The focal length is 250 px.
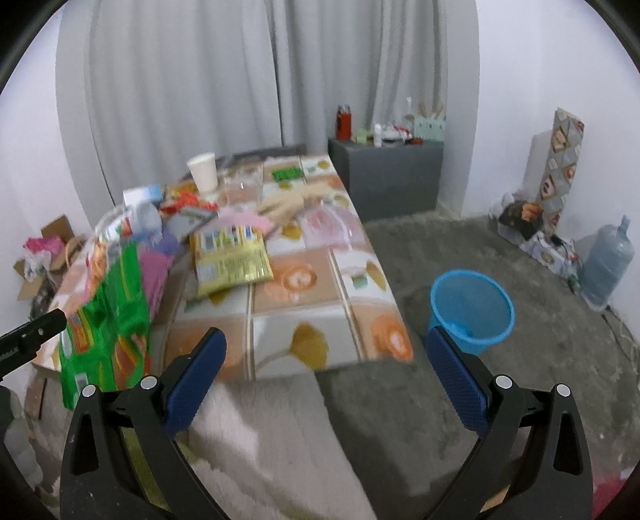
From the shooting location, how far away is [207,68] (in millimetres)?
802

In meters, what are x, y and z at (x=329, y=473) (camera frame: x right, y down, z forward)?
(0.002, 0.188, 0.160)

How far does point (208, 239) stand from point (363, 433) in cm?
57.2

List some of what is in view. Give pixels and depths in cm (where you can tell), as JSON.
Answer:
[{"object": "water jug", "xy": [608, 264]}, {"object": "grey cabinet", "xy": [388, 176], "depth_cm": 112.1}, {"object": "fluffy cloth", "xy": [272, 436], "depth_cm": 17.6}, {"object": "paper cup", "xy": [204, 172], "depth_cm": 49.6}, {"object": "blue waste basket", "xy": [472, 304], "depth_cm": 66.4}]

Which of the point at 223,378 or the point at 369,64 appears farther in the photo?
the point at 369,64

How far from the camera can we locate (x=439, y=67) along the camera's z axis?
974 millimetres

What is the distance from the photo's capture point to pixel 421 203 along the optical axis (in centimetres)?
127.5

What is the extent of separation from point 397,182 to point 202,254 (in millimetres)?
1085

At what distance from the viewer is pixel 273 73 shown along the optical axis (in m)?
0.86

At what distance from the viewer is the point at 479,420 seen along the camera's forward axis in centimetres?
5.4

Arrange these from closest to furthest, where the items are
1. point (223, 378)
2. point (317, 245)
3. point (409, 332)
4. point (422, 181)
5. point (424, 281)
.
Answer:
point (223, 378)
point (317, 245)
point (409, 332)
point (424, 281)
point (422, 181)

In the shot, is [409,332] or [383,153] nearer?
[409,332]

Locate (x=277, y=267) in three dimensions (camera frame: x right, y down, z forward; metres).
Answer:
(-0.061, 0.005, 0.300)

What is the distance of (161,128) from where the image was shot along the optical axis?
3.000ft

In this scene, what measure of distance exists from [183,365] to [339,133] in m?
1.31

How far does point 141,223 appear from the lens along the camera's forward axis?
0.28m

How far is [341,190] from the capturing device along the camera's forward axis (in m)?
0.48

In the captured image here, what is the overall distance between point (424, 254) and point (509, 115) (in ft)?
3.22
